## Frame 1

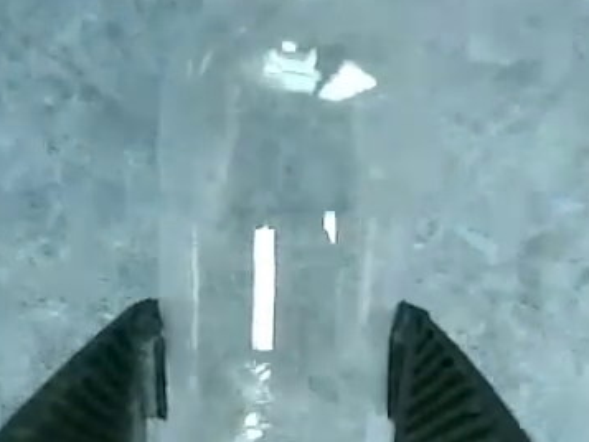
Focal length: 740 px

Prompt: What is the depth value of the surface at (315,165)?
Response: 13.9 centimeters

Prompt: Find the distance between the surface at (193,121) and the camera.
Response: 13.5 centimeters

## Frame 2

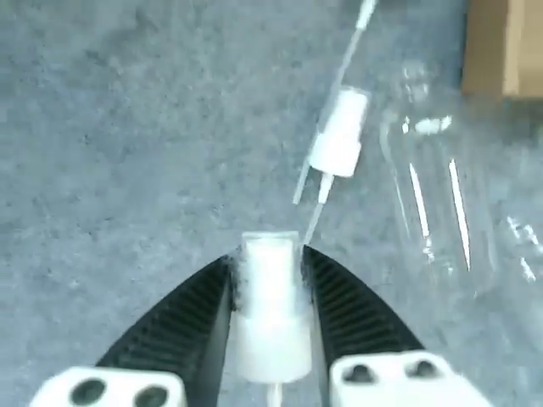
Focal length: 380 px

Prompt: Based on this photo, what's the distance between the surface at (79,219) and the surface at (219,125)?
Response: 9.9 centimeters

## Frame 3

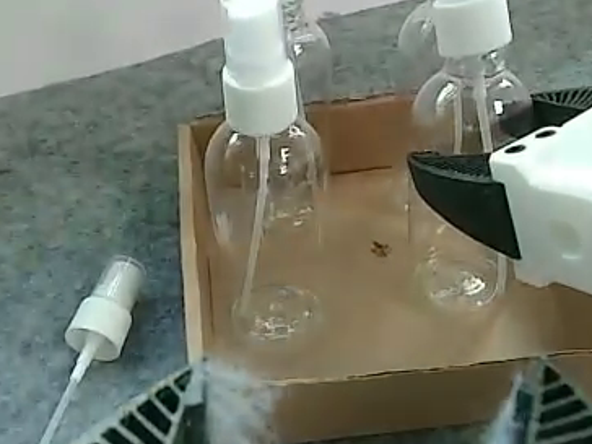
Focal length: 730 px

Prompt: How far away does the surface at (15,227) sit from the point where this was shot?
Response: 34.8 centimeters

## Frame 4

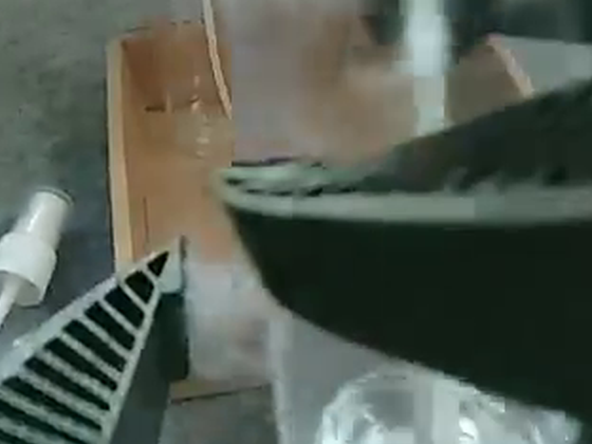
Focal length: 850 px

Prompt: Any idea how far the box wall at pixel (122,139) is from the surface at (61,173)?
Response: 3.1 centimeters

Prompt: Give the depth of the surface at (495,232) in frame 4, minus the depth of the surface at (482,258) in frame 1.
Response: -8.3 centimeters

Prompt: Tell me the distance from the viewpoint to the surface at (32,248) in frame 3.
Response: 33.8 centimeters

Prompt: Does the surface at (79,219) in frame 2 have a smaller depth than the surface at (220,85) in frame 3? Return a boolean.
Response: True

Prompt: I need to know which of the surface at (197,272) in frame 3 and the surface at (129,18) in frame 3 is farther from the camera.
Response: The surface at (129,18) in frame 3

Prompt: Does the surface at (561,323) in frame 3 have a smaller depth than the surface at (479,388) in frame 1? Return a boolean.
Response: False

